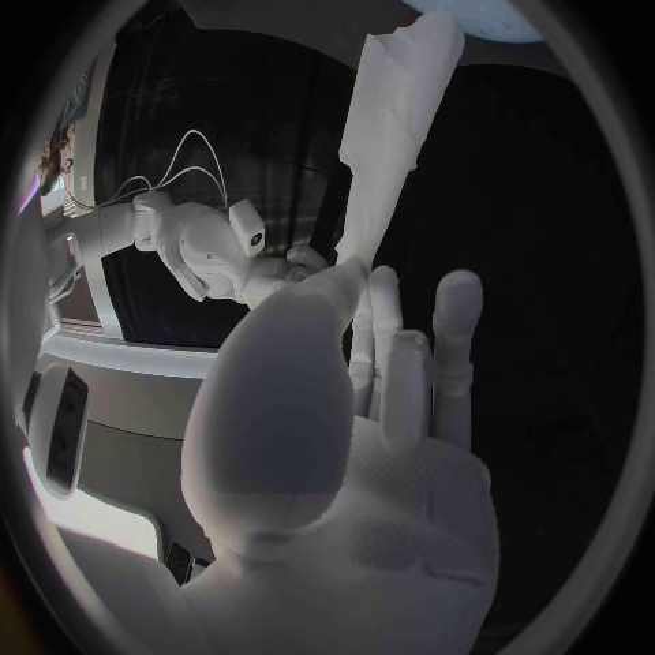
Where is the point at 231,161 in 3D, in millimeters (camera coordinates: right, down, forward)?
(-525, -719, 755)

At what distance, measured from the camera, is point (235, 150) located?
2.394 feet

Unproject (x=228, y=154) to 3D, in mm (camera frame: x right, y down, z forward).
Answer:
(-534, -739, 728)

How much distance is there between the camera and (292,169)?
890mm

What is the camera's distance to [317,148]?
84.5cm

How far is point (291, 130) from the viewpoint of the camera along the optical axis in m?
0.75

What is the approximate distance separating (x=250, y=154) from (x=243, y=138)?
0.273 feet

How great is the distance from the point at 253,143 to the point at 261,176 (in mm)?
157

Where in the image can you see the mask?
(399, 123)

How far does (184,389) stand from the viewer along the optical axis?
1115 millimetres

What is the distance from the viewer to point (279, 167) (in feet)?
2.82

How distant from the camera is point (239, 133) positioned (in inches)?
26.86

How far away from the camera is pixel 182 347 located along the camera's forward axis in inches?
50.02

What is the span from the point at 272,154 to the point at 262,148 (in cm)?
6.1
